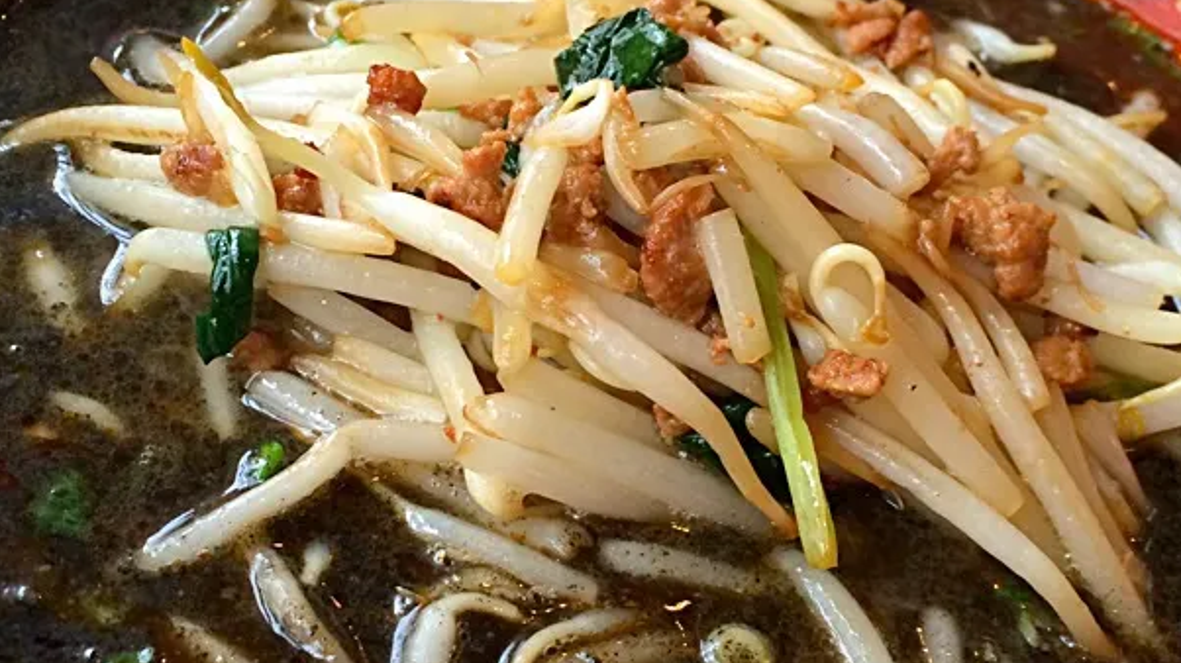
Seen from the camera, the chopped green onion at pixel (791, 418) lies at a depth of 11.0 inches.
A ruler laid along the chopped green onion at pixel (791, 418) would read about 1.8 inches.
